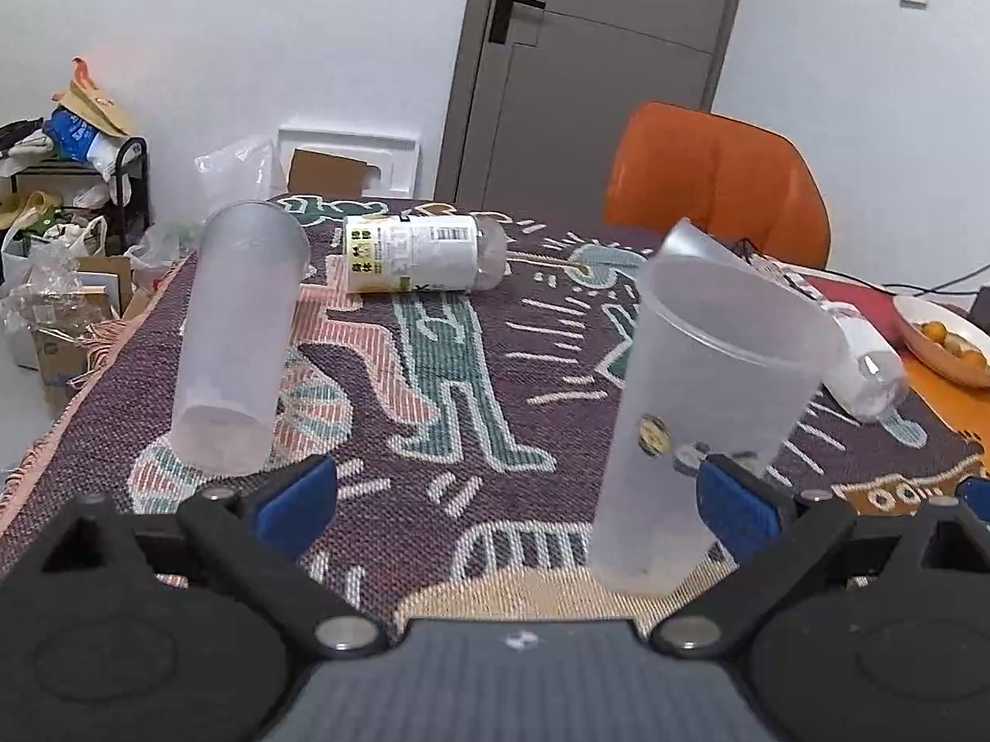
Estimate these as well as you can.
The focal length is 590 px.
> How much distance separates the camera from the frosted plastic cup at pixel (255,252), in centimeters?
35.2 centimeters
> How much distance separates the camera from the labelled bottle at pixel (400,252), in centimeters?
44.6 centimeters
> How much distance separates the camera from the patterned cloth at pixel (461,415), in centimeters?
36.5 centimeters
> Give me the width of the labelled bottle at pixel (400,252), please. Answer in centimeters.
5.8 centimeters
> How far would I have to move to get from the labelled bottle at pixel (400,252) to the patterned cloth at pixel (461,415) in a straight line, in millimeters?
149 millimeters
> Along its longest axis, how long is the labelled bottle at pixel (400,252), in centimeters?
13.1 centimeters
